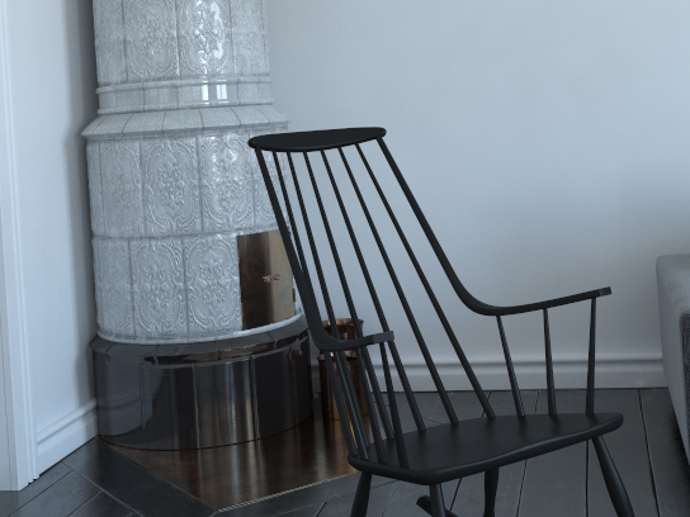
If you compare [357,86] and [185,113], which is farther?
[357,86]

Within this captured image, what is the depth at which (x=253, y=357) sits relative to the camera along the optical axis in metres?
3.72

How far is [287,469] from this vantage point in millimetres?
3423

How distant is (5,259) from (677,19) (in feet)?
7.81

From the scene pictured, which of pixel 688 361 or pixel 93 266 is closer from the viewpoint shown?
pixel 688 361

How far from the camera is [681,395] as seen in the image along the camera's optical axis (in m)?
2.99

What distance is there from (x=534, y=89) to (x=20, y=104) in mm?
1777

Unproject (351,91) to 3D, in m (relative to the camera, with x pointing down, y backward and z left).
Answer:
(-0.62, -4.13, -0.03)

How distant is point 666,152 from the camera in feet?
12.8

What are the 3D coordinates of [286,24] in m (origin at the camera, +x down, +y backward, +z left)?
(-0.88, -4.14, 0.22)

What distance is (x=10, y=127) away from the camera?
3361 mm

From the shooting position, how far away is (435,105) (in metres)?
4.07

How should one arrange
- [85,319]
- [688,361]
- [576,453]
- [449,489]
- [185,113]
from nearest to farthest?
[688,361] → [449,489] → [576,453] → [185,113] → [85,319]

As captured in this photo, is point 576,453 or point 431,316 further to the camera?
point 431,316

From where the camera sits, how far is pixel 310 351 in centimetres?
404

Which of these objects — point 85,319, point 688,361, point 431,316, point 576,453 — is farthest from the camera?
point 431,316

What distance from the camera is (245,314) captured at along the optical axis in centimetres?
372

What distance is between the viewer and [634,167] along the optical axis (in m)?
3.95

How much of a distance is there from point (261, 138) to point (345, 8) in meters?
1.60

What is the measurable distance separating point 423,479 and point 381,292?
216 cm

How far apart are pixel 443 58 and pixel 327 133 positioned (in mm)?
1395

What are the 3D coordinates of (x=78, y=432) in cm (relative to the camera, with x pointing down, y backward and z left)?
(56, -380, 88)

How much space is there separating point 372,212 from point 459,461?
7.00 feet
